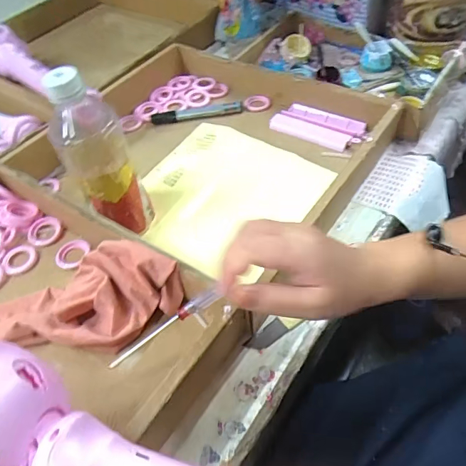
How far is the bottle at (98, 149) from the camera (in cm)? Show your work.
Endpoints: (56, 67), (138, 234)
Real size ≈ 18.5 cm
Size in pixels = √((138 − 56)² + (234 − 67)²) = 186 px
Focal length ≈ 420 px
Distance = focal length × real size ÷ size in pixels = 420 × 18.5 ÷ 186 = 41.8 cm
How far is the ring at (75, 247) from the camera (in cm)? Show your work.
Endpoints: (82, 239), (60, 268)
Real size ≈ 4.0 cm
Size in pixels = √((82 − 60)² + (268 − 239)²) = 36 px
Distance = focal length × real size ÷ size in pixels = 420 × 4.0 ÷ 36 = 46.7 cm
